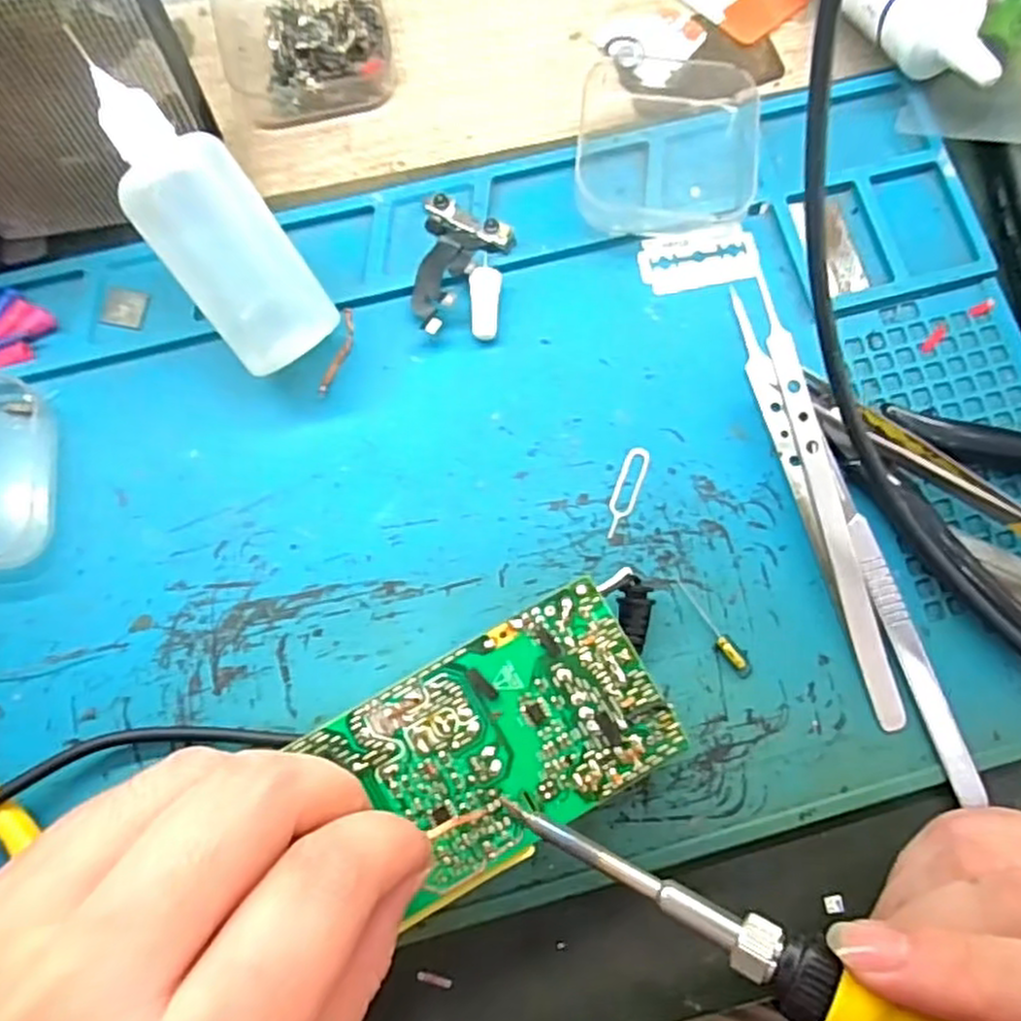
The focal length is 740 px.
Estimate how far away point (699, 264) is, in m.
0.266
